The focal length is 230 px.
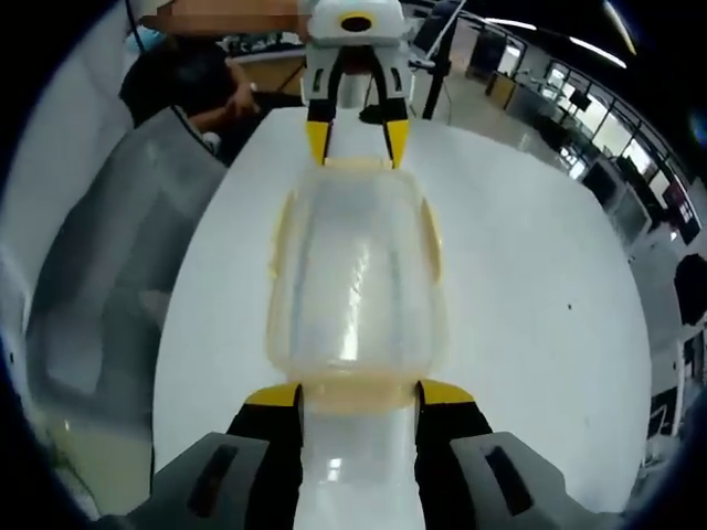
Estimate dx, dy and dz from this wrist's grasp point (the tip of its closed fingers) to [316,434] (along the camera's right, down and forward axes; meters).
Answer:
(-0.050, 0.098, 0.051)

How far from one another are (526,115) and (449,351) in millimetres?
5007

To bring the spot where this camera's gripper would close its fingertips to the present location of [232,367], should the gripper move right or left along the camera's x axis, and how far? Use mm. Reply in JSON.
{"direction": "left", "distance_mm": 139}

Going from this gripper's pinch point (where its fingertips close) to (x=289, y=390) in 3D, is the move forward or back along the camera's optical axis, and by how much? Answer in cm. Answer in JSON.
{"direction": "back", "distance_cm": 3.4}

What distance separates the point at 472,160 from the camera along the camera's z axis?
1.383 feet

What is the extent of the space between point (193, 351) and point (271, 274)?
129 millimetres

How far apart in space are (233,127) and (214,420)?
2.722 ft

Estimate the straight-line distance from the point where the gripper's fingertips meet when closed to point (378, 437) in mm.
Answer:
118

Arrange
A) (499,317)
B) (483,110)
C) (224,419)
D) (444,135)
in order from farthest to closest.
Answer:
(483,110) → (444,135) → (499,317) → (224,419)

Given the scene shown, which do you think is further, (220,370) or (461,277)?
(461,277)

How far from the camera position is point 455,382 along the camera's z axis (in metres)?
0.213

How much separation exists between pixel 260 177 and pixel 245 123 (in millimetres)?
536

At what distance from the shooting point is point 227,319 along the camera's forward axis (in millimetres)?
222

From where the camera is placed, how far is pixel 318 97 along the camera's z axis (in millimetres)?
165

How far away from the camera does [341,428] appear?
7.26 inches

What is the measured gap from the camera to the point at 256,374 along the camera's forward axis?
200 millimetres

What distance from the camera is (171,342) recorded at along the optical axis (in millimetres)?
198

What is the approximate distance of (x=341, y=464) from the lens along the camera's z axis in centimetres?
16.6

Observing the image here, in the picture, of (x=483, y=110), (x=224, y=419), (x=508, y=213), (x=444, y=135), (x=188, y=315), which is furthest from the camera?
(x=483, y=110)

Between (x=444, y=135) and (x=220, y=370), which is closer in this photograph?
(x=220, y=370)

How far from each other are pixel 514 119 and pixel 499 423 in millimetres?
4870

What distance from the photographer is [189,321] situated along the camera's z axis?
0.700 feet

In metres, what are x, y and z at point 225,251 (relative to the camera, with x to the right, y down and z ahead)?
(-0.166, -0.026, 0.261)

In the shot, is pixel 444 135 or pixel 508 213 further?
pixel 444 135

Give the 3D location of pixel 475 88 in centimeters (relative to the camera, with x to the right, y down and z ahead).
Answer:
(258.7, -401.3, 344.9)

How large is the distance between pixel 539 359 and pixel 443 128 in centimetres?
54.9

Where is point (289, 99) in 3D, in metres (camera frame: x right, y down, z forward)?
(-0.292, -0.743, 0.780)
